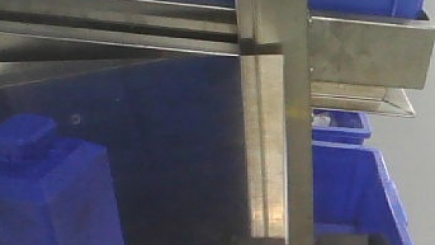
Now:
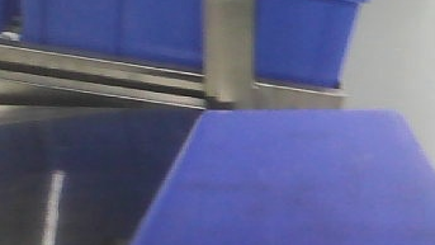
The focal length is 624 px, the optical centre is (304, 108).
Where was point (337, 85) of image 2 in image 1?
[423, 17]
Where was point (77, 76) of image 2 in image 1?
[50, 20]
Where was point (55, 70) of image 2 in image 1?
[16, 13]
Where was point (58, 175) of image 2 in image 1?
hidden
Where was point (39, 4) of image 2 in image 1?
out of view
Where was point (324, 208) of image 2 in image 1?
out of view
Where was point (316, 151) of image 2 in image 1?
out of view
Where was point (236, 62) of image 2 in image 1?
out of view
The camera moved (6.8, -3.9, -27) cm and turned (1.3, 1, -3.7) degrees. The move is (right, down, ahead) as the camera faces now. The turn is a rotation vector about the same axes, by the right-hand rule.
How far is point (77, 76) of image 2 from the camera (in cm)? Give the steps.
In image 1: (50, 20)
Lens distortion: small
Without the rotation = (50, 20) rotated by (-1.3, -1, 3.7) degrees = (44, 17)
Parallax in y = 17 − 76 = -59 px
Pixels from centre = 17 − 108 = -91 px
Depth = (focal length × move down − pixels from centre × move ahead) / parallax = (624 × (-3.9) − (-91) × (-27)) / (-59) = (-2433.6 − 2457) / (-59) = -4890.6 / (-59) = 82.9 cm
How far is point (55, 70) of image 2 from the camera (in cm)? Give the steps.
In image 1: (16, 13)
Lens distortion: small
Without the rotation = (16, 13) rotated by (-1.3, -1, 3.7) degrees = (10, 8)
Parallax in y = 8 − 70 = -62 px
Pixels from centre = 8 − 108 = -100 px
Depth = (focal length × move down − pixels from centre × move ahead) / parallax = (624 × (-3.9) − (-100) × (-27)) / (-62) = (-2433.6 − 2700) / (-62) = -5133.6 / (-62) = 82.8 cm
